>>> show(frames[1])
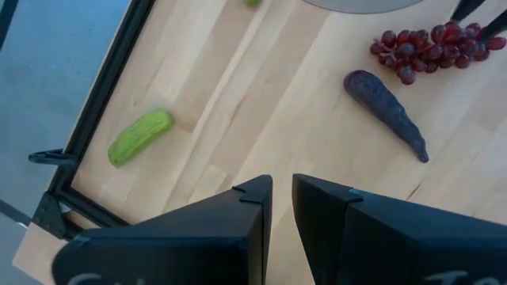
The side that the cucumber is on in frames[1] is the left.
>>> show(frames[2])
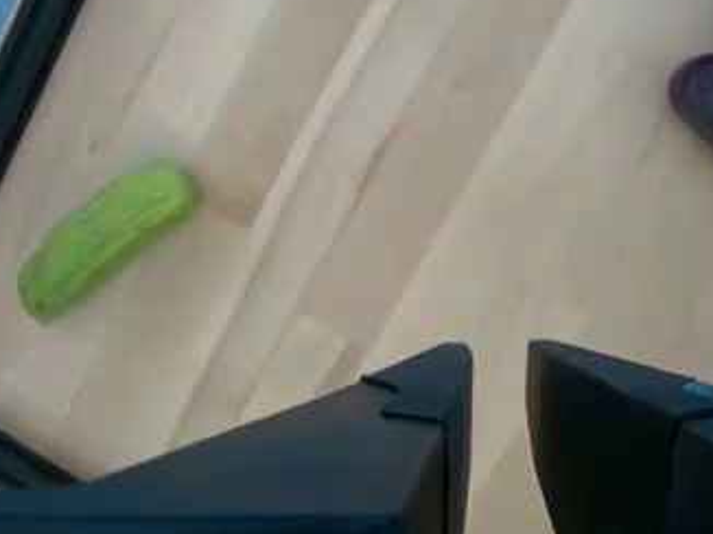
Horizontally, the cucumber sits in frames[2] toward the left.
